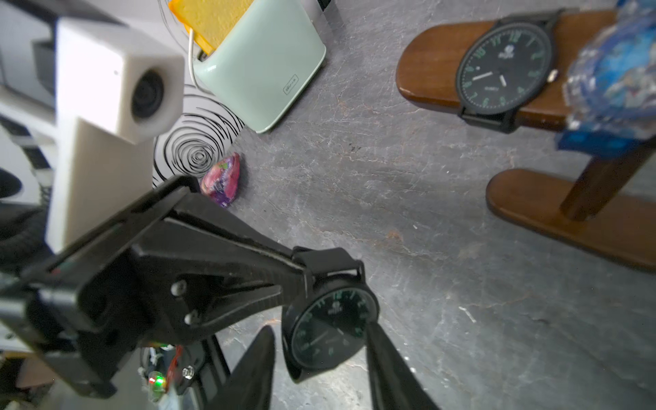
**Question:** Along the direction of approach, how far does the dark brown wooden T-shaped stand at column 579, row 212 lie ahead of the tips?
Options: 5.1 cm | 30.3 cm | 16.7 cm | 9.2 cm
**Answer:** 9.2 cm

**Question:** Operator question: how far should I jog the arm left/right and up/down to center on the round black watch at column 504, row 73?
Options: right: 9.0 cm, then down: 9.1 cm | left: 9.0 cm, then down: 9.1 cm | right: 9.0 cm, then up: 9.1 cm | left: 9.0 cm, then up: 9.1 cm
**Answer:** right: 9.0 cm, then up: 9.1 cm

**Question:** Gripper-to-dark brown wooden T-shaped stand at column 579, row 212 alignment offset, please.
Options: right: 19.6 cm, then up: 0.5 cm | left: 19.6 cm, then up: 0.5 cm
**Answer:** right: 19.6 cm, then up: 0.5 cm

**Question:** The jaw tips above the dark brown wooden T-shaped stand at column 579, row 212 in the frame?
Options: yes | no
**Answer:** no

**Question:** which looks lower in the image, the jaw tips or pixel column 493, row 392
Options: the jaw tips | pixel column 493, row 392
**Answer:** pixel column 493, row 392

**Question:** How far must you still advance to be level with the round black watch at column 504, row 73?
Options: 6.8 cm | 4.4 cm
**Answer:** 6.8 cm

